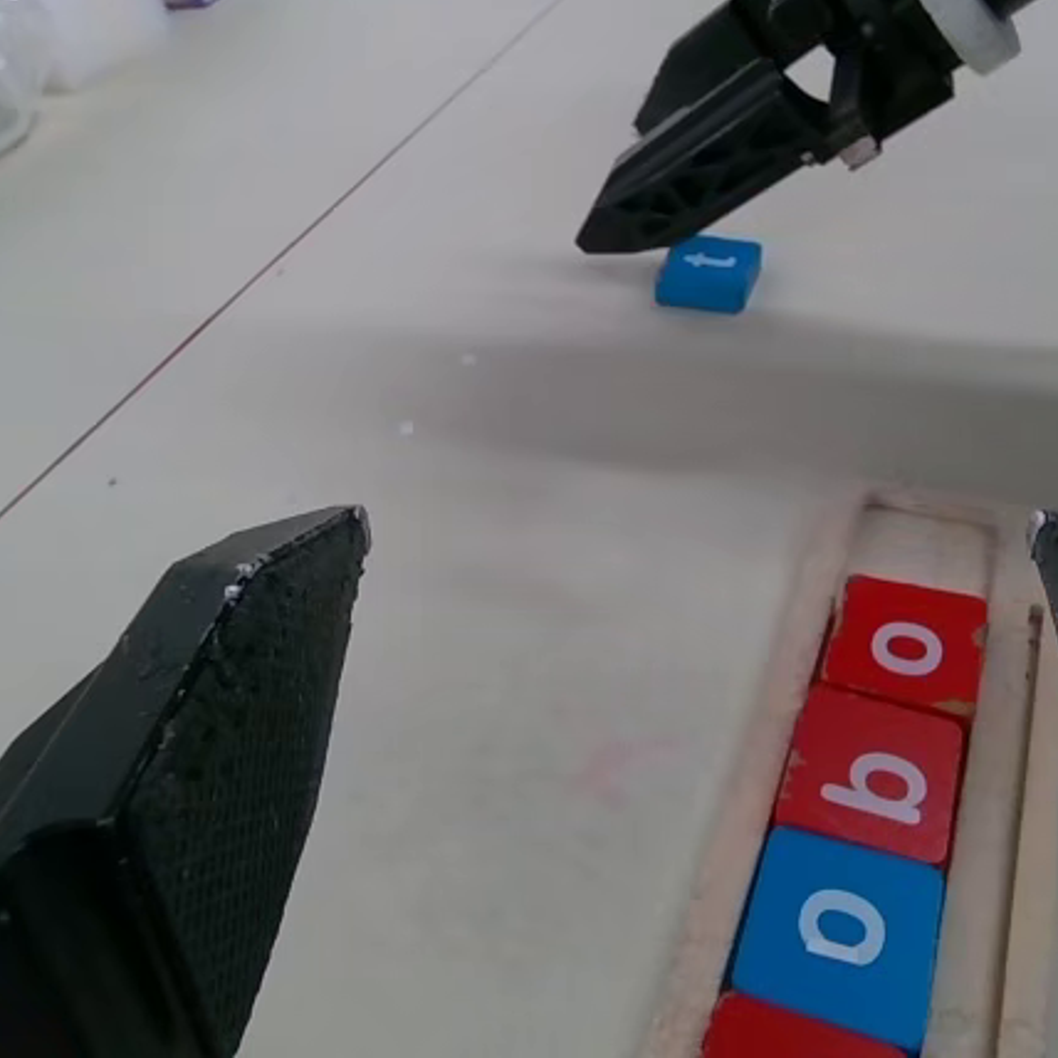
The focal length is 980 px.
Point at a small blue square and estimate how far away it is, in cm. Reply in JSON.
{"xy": [713, 273], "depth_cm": 31.0}
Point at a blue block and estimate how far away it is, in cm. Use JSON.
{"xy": [839, 940], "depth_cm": 16.4}
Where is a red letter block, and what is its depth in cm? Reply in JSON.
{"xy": [903, 643], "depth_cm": 20.8}
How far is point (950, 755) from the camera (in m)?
0.188
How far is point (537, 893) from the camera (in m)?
0.180
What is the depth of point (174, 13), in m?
0.595
